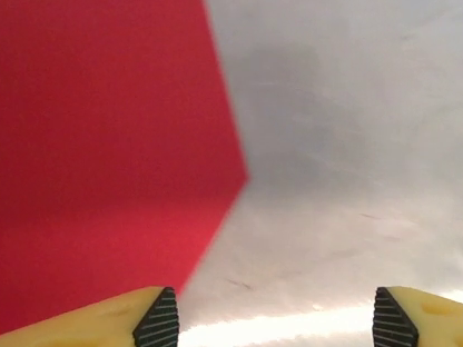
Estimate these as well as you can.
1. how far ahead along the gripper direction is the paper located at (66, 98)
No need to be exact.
0.06 meters along the approach axis.
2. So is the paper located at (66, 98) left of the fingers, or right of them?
Going by the photo, left.
